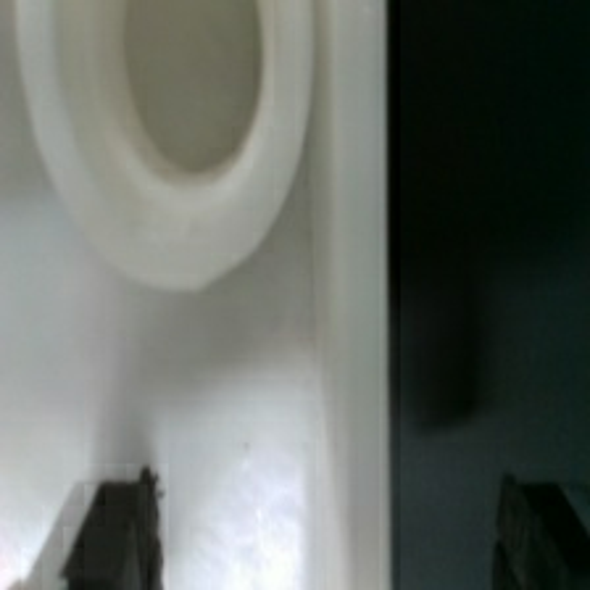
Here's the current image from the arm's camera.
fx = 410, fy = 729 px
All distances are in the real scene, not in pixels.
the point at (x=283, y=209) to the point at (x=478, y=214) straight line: 42 millimeters
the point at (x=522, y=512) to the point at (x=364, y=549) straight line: 33 millimeters
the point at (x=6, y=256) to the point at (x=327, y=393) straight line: 63 millimeters
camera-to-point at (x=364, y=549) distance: 93 millimeters
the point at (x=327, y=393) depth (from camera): 89 millimeters
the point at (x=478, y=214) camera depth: 89 millimeters
